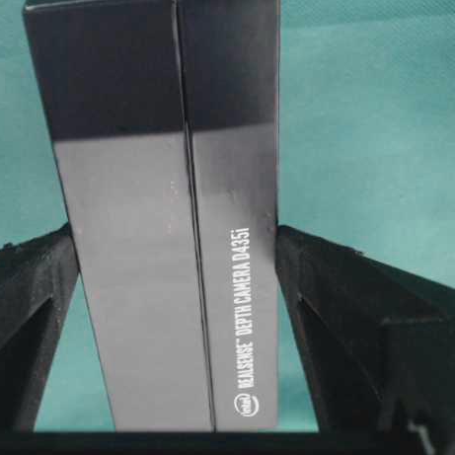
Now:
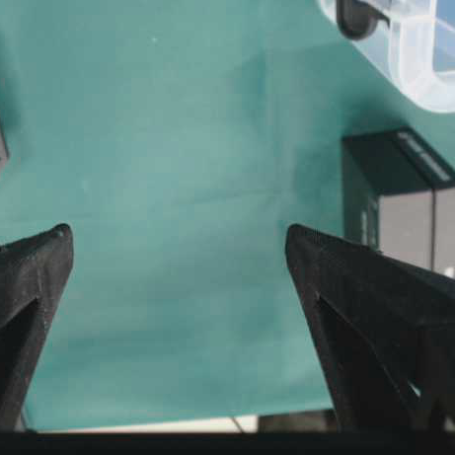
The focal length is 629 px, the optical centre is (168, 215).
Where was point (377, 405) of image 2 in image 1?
on the gripper
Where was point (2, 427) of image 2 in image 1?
on the gripper
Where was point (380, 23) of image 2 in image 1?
out of view
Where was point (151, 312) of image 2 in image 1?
out of view
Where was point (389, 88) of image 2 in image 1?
out of view
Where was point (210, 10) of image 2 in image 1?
out of view
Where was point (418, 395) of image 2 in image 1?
on the gripper
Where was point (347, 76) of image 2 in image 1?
out of view
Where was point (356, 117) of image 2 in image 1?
out of view
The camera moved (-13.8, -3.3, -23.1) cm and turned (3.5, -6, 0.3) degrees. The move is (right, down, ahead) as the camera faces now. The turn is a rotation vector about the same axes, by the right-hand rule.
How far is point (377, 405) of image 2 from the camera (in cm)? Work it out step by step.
Match in image 1: it moves with the camera, so can't triangulate
Depth by eye ≈ 12.3 cm
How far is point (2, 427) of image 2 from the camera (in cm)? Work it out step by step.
Match in image 1: it moves with the camera, so can't triangulate
Depth by eye ≈ 12.6 cm
